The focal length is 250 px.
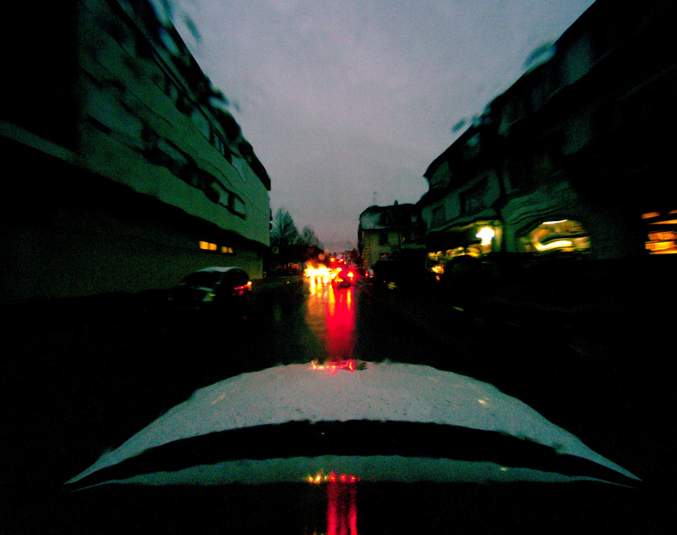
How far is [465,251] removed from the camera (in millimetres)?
16617

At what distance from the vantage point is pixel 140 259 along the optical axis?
9218 millimetres

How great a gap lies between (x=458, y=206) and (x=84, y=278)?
18.6 metres

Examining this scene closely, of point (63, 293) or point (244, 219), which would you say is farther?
point (244, 219)

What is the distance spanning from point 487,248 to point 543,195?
511cm

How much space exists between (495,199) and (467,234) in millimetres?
3090

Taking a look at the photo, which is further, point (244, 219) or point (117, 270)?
point (244, 219)

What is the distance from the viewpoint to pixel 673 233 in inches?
274

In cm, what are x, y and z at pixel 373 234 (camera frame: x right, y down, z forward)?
(402, -426, 3423)

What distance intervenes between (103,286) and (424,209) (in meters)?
21.9

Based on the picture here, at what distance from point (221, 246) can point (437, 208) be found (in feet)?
53.5

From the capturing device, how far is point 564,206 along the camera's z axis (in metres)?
9.64

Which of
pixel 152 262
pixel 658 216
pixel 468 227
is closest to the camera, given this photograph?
pixel 658 216

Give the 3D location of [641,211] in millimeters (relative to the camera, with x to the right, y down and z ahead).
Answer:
(9116, -1646, 7751)

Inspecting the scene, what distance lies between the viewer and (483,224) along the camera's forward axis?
14465 millimetres

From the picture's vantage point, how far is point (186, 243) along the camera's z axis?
12.3 meters

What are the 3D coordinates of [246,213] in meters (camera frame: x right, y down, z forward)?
(-7.18, -3.87, 18.81)

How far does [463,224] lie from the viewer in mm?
14703

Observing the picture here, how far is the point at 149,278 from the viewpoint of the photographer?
961 centimetres

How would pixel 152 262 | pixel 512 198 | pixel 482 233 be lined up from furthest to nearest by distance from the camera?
pixel 482 233, pixel 512 198, pixel 152 262

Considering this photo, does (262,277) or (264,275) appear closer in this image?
(262,277)

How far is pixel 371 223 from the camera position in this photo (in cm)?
3479

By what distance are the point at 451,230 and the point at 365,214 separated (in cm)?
2039
